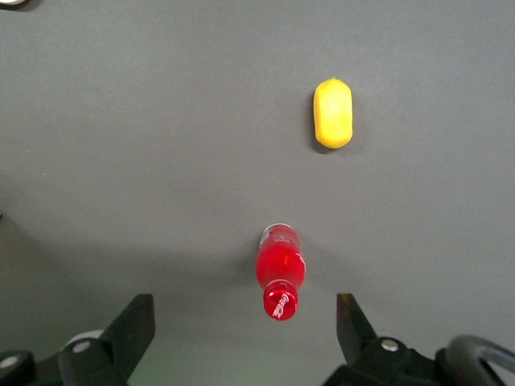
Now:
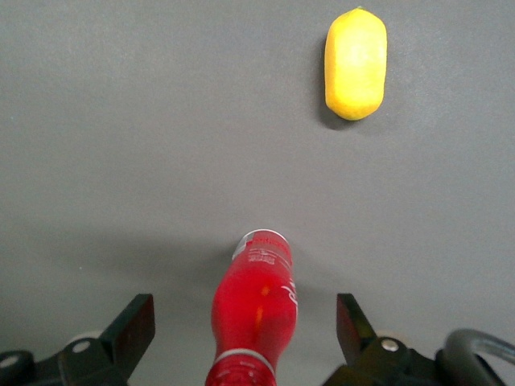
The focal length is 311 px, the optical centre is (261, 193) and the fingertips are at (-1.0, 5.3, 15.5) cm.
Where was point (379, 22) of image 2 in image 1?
[346, 88]
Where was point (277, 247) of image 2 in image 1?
[289, 235]
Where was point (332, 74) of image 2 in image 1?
[319, 121]
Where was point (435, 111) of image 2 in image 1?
[389, 138]
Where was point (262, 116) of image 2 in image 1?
[273, 147]
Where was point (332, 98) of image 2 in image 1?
[320, 136]
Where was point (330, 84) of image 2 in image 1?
[318, 127]
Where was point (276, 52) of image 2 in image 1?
[280, 104]
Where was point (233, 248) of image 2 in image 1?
[258, 238]
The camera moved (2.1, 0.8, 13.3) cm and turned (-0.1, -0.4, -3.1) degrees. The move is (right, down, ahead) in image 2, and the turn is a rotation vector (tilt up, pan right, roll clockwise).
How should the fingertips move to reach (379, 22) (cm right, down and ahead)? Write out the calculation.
Same point in image 1: (346, 88)
Lens distortion: small
With the camera's turn undone = (346, 88) rotated by (0.1, 0.4, 3.1) degrees = (354, 92)
Shift in y = 92 − 22 = 70 px
Pixels from centre = 92 − 193 = -101 px
Depth = (focal length × move down − pixels from centre × move ahead) / shift = (311 × 0.8 − (-101) × 13.3) / 70 = (248.8 − (-1343.3)) / 70 = 1592.1 / 70 = 22.7 cm
Right of the camera = (x − centre x) × depth / focal length = (379 − 261) × 22.7 / 311 = 8.6 cm
Down from the camera = (y − centre y) × depth / focal length = (22 − 193) × 22.7 / 311 = -12.5 cm
Offset = (right, down, depth) − fingertips = (8.6, -12.5, 22.7) − (-1.0, 5.3, 15.5) = (9.6, -17.8, 7.2) cm
Between the fingers? no
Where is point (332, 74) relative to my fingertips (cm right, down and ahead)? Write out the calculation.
Same point in image 1: (319, 121)
Lens distortion: small
With the camera's turn undone = (319, 121) rotated by (0.1, 0.4, 3.1) degrees = (325, 124)
Shift in y = 124 − 74 = 50 px
Pixels from centre = 124 − 193 = -69 px
Depth = (focal length × move down − pixels from centre × move ahead) / shift = (311 × 0.8 − (-69) × 13.3) / 50 = (248.8 − (-917.7)) / 50 = 1166.5 / 50 = 23.3 cm
Right of the camera = (x − centre x) × depth / focal length = (332 − 261) × 23.3 / 311 = 5.3 cm
Down from the camera = (y − centre y) × depth / focal length = (74 − 193) × 23.3 / 311 = -8.9 cm
Offset = (right, down, depth) − fingertips = (5.3, -8.9, 23.3) − (-1.0, 5.3, 15.5) = (6.3, -14.2, 7.8) cm
Between the fingers? no
